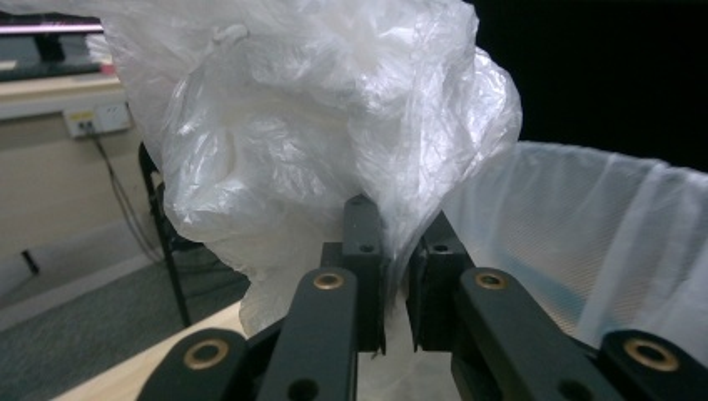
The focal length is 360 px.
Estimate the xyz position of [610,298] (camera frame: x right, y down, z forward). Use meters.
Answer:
(0.242, 0.092, 0.340)

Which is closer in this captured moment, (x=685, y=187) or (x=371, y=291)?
(x=371, y=291)

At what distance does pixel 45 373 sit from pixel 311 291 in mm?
1562

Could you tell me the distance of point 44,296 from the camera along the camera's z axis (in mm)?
1425

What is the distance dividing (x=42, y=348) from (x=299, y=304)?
165.1 cm

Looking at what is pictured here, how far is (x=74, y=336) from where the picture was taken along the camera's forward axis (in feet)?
4.191

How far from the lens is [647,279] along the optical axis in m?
0.317

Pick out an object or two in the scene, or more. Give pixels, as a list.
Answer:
- bag (318, 126)

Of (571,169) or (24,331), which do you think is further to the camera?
(24,331)

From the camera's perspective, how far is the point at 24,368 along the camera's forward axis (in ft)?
3.835

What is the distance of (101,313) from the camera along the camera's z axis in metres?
1.368

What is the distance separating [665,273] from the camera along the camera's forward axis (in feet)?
1.008

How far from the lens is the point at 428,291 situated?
0.269 feet

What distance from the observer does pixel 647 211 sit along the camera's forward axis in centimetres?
31.4

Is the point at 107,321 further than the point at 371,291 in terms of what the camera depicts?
Yes

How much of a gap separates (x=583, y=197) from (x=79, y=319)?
65.13 inches

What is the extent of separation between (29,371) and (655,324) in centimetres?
161.6

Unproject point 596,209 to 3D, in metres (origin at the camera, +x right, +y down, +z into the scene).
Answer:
(0.227, 0.008, 0.336)
